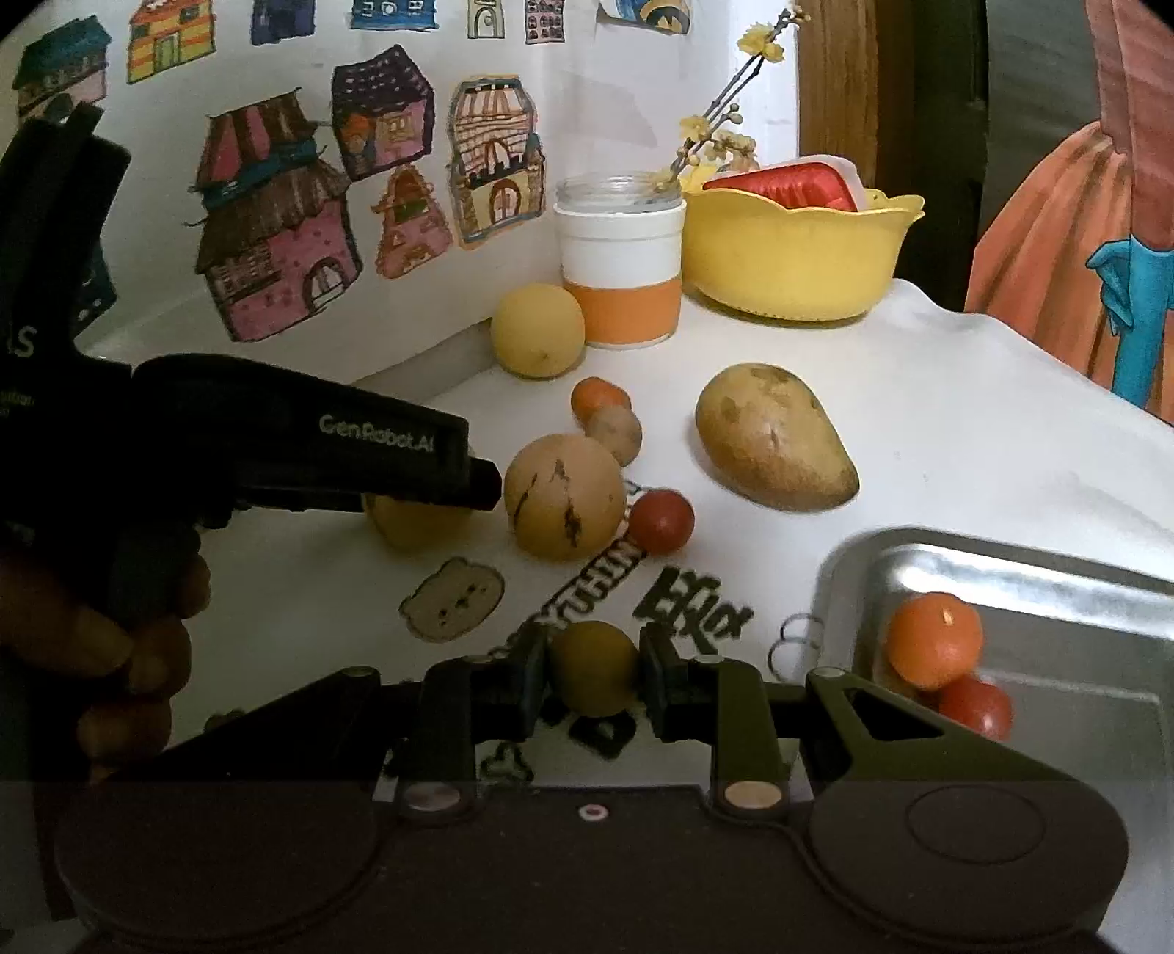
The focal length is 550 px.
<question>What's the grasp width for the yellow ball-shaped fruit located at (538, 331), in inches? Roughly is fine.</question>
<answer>2 in.</answer>
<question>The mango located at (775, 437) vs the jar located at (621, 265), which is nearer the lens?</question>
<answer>The mango.</answer>
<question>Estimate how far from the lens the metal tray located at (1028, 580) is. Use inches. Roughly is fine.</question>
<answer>6 in.</answer>
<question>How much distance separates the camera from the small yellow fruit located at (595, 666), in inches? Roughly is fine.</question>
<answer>5 in.</answer>
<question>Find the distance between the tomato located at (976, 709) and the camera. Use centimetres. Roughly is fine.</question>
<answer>12 cm.</answer>
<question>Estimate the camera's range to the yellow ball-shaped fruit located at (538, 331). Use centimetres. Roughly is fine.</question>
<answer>30 cm.</answer>
